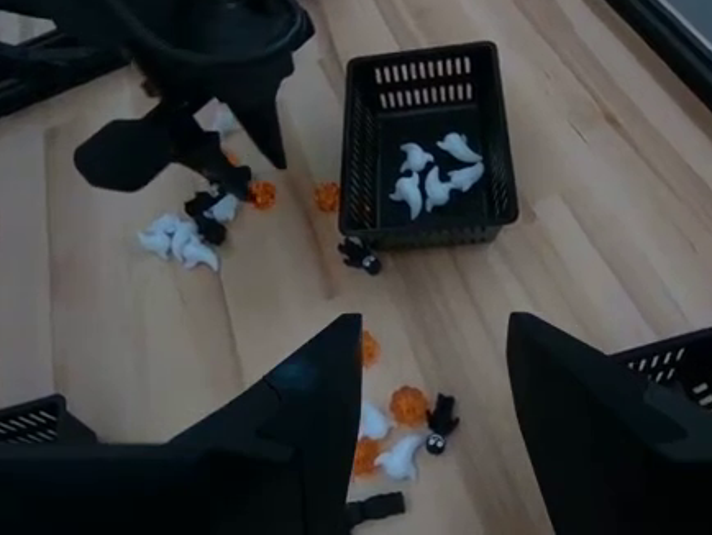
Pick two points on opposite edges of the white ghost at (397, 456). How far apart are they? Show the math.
Real span ~ 2.3 cm
Opposite edges: (393, 478), (402, 438)
Span in the image = sqrt((402 - 393)**2 + (478 - 438)**2) = 41 px
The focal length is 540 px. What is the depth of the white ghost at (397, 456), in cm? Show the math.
Distance = focal length * real span / span in the image = 540 * 2.3 / 41 = 30.3 cm
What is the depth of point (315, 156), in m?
0.440
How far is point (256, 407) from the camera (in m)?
0.066
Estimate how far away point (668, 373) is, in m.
0.299
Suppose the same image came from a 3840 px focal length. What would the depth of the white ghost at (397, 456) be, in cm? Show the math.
Distance = focal length * real span / span in the image = 3840 * 2.3 / 41 = 215.4 cm
